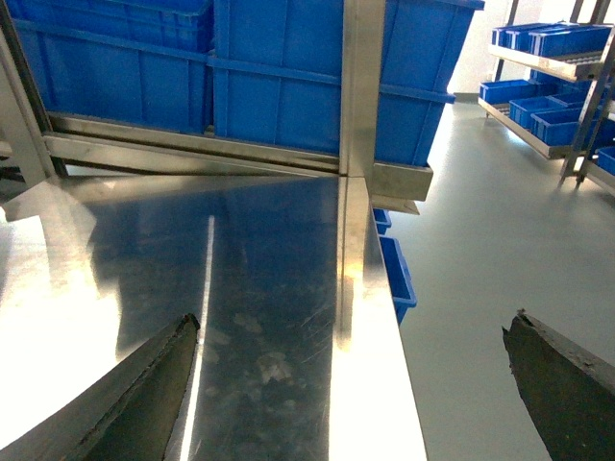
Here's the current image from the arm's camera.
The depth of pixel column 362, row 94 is twenty-six inches.
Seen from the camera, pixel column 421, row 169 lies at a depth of thirty-one inches.
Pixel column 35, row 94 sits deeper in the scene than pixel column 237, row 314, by twelve inches.
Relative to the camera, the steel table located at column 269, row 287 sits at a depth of eighteen inches.
